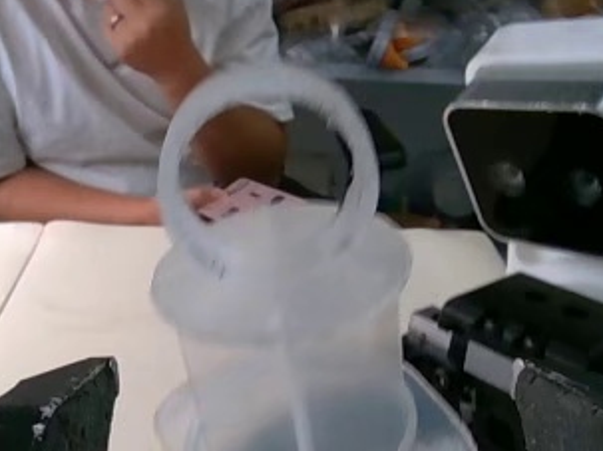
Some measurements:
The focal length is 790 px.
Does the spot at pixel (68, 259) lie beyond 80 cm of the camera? No.
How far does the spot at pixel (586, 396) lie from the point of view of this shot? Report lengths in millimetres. Around 87 mm.
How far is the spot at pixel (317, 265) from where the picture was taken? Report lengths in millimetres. Around 112 mm.
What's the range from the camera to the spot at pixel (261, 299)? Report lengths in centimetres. Around 11 cm.
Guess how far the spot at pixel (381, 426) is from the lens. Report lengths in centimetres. Around 12 cm.
